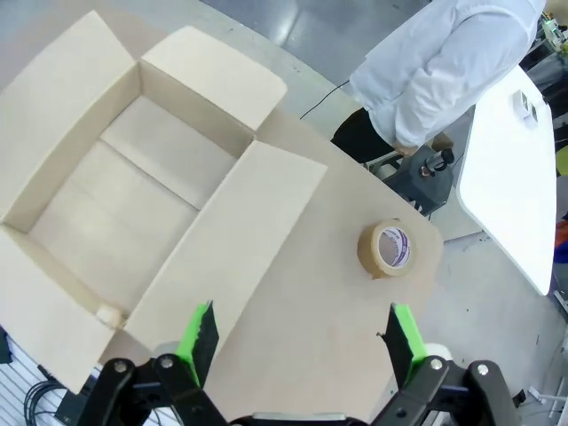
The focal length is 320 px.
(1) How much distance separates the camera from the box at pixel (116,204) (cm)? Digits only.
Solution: 48.8
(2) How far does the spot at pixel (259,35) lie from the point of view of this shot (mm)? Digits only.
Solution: 1784
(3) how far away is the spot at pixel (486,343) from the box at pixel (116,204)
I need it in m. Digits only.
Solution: 2.354
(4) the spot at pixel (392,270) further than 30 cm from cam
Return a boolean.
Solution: true
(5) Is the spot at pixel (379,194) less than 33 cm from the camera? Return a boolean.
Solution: false
